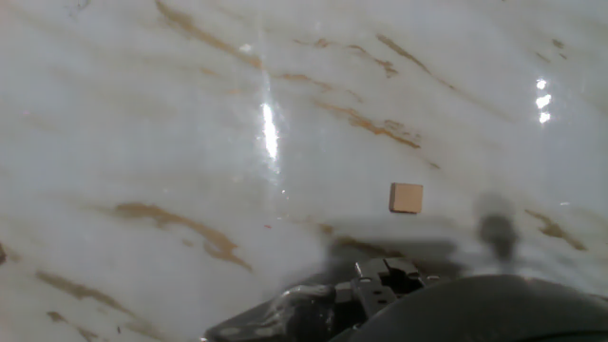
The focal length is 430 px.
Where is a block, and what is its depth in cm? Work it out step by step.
Location: (406, 193)
Edge pixels: (391, 197), (422, 199)
Size in the image = √((422 − 391)² + (199 − 197)²) = 31 px
True size ≈ 2.2 cm
Distance from the camera = focal length × true size ÷ size in the image = 430 × 2.2 ÷ 31 = 30.5 cm
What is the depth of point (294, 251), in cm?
32.5
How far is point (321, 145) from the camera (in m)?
0.329
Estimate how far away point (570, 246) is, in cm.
33.4
